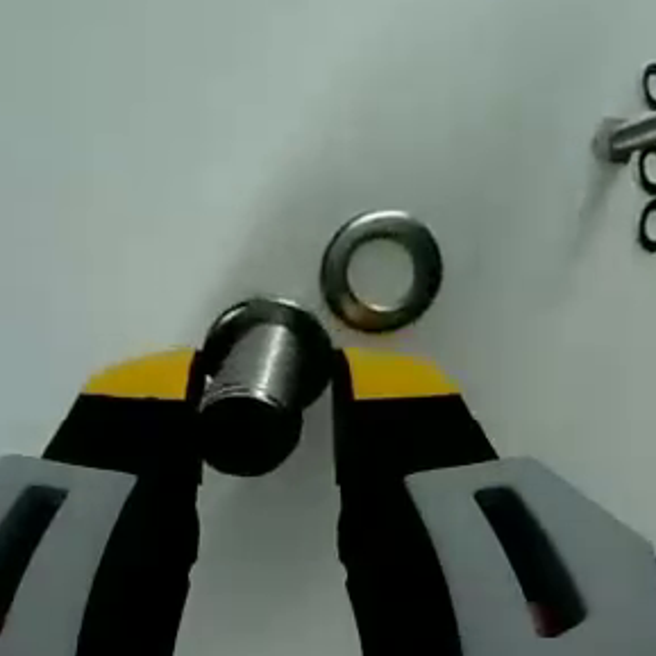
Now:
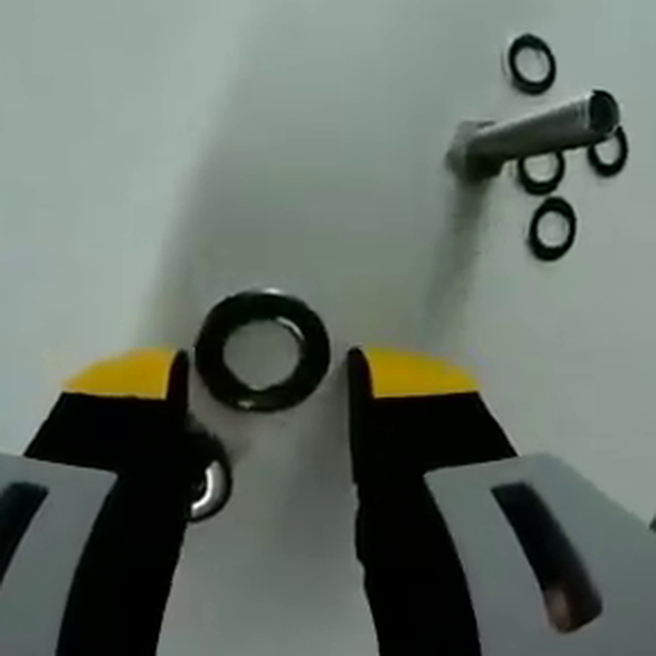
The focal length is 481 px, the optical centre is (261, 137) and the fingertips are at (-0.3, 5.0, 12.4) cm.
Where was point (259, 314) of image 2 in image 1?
[384, 233]
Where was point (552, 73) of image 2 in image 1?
out of view
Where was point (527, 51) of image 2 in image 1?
[654, 75]
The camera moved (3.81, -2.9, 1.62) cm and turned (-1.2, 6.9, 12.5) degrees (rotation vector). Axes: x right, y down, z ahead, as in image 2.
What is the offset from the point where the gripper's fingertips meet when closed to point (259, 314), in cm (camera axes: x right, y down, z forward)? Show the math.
In image 1: (384, 233)
Lens distortion: too large to triangulate
Depth by eye ≈ 12.6 cm
Right of the camera ≈ -0.1 cm
Down from the camera ≈ 4.9 cm
Offset = (right, down, depth) − fingertips = (-0.1, 4.9, 12.6) − (-0.3, 5.0, 12.4) = (0.2, -0.1, 0.2) cm
Is that point where the fingertips would close? yes
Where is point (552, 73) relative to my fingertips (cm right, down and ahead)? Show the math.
In image 1: out of view, so can't triangulate
Depth by eye ≈ 13.2 cm
Right of the camera ≈ 9.3 cm
Down from the camera ≈ -2.0 cm
Offset = (right, down, depth) − fingertips = (9.3, -2.0, 13.2) − (-0.3, 5.0, 12.4) = (9.6, -7.0, 0.8) cm
Is that point where the fingertips would close? no
